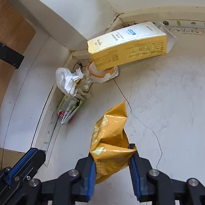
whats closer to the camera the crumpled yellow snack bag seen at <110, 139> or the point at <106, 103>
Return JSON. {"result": "crumpled yellow snack bag seen at <110, 139>"}
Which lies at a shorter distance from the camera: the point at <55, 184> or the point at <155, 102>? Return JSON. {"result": "point at <55, 184>"}
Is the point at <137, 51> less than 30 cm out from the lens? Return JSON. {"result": true}
